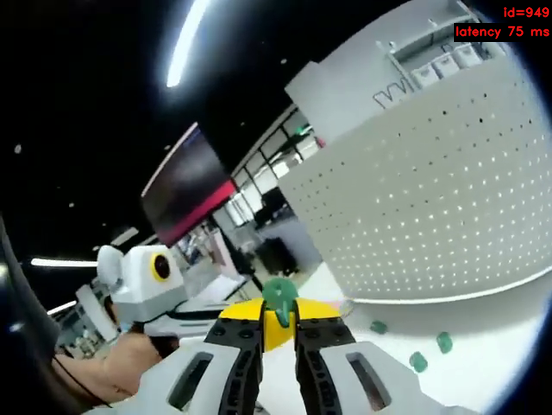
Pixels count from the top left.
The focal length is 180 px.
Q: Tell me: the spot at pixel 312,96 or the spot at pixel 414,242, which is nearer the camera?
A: the spot at pixel 414,242
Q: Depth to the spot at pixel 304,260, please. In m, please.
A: 2.56 meters
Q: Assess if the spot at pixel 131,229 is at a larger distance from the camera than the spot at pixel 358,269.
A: yep
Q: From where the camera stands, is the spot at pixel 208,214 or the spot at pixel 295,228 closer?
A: the spot at pixel 208,214
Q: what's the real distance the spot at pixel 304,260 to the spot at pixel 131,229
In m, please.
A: 5.00 meters
